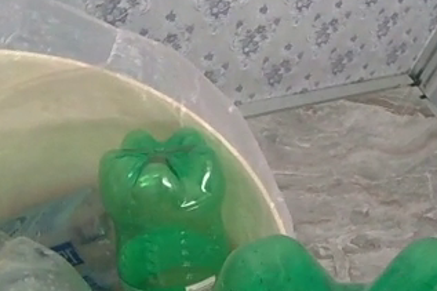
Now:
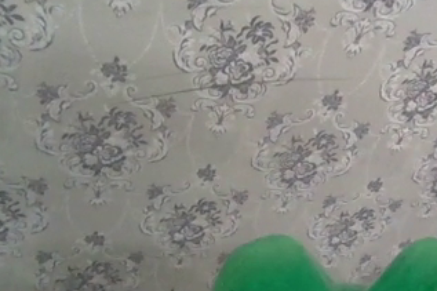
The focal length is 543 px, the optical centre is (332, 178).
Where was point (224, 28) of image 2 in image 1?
out of view
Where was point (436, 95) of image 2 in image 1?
out of view
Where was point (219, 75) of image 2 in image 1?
out of view
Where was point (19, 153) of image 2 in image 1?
out of view
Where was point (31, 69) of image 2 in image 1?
out of view
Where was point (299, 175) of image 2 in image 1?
out of view
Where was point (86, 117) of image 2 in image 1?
out of view
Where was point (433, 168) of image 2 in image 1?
out of view
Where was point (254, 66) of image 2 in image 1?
out of view
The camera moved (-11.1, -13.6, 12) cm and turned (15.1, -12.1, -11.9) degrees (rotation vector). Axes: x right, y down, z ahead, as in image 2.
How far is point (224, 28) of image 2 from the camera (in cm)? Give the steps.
Match in image 1: out of view, so can't triangulate
Depth ~ 26.0 cm
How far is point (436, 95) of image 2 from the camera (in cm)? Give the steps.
Match in image 1: out of view, so can't triangulate
Depth ~ 32.8 cm
